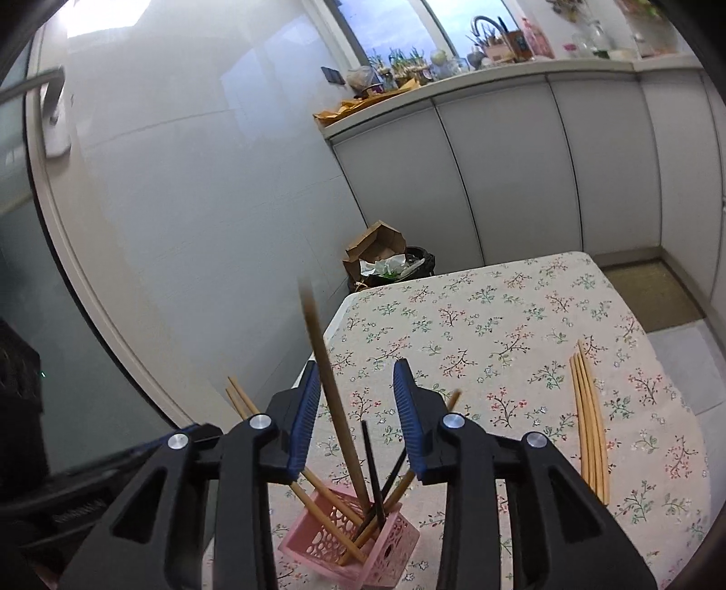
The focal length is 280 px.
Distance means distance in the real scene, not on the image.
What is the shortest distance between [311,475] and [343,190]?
36.89 inches

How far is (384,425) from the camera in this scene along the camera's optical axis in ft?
1.144

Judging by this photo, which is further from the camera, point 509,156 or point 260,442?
point 509,156

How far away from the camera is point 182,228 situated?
0.447m

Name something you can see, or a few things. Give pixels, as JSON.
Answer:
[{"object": "blurred wooden chopstick", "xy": [336, 409]}, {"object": "glass door", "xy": [53, 295]}]

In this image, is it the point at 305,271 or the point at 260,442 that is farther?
the point at 305,271

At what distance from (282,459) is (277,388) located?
0.584 meters

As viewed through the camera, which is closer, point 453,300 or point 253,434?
point 253,434

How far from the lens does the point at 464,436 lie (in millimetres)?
70

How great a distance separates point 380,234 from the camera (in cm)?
91.5

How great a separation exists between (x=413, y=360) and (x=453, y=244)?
0.669m

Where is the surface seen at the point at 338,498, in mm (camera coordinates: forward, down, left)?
(190, 164, 16)

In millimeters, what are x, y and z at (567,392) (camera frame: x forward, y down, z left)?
(259, 113, -258)

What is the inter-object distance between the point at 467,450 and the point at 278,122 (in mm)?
895

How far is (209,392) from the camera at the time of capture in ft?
1.092

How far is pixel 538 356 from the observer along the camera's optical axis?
0.326 meters

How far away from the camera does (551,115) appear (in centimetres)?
56.8

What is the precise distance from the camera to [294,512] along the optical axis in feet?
0.877
